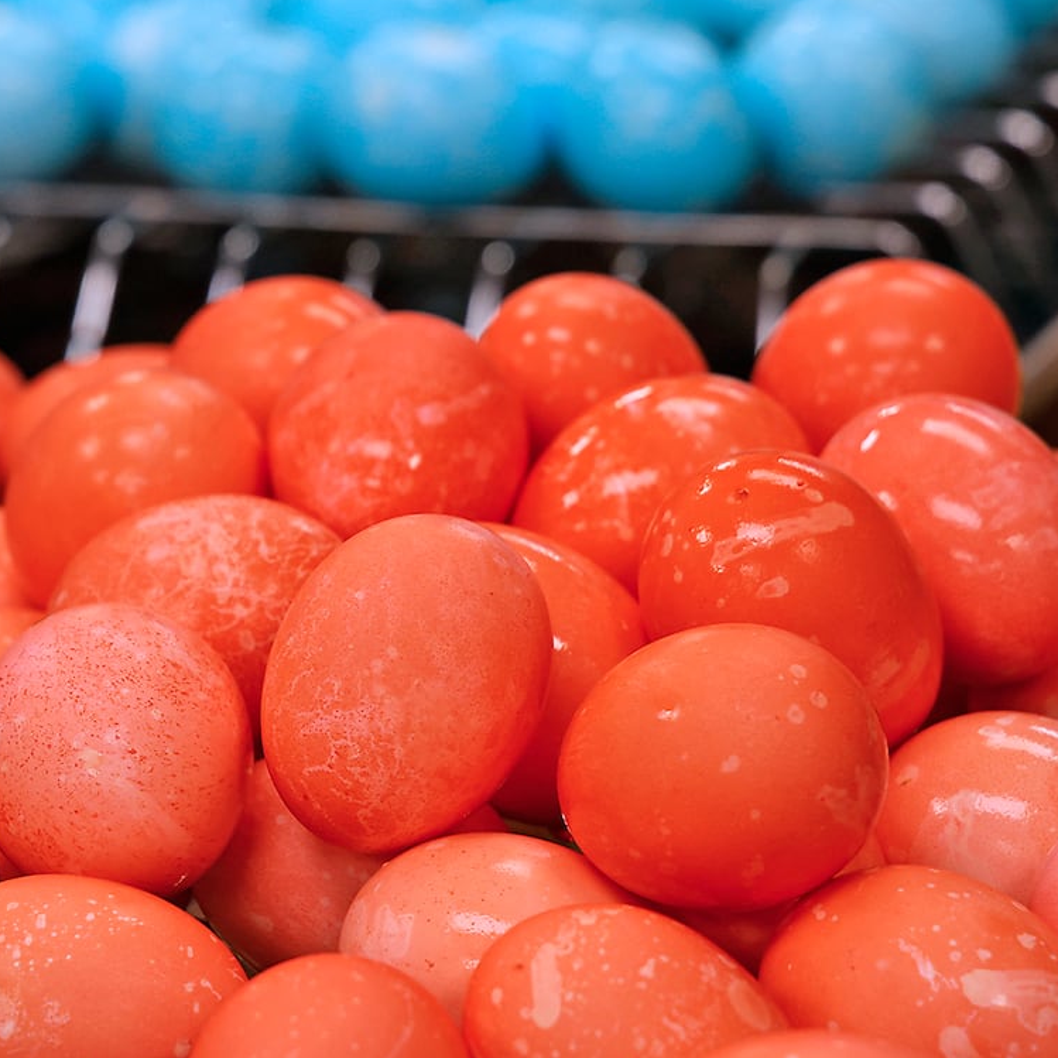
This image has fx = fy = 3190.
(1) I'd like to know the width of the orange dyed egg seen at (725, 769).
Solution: Looks like 4.2 centimeters.
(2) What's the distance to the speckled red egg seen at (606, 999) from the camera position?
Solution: Approximately 46.5 centimeters.
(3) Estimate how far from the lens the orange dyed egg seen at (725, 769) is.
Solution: Depth: 47.5 centimeters.
